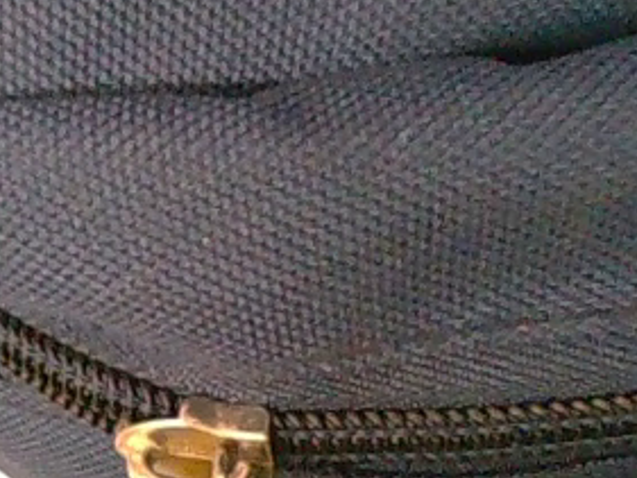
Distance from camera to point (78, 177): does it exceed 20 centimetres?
no
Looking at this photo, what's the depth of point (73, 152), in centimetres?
7.2
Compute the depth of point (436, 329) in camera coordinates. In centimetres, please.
8.4
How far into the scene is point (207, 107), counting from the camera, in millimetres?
73
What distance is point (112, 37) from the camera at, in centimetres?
7.0
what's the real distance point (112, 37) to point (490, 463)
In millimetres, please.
57
